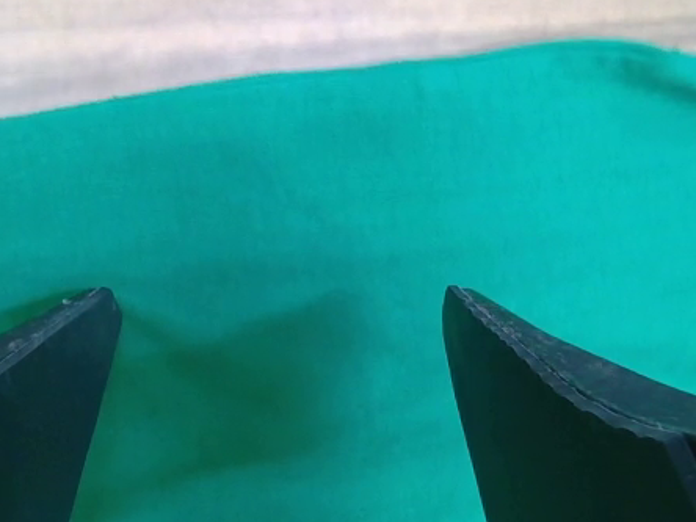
1. The surface at (104, 333) further away than the surface at (398, 425)? (yes/no)
no
2. Tell me how far into the scene the surface at (546, 130) sits, measured from the camera. Use metres. No need to be exact.
0.20 metres
3. whether the surface at (312, 497) is farther from the viewer than the surface at (35, 477)
(yes/no)
yes
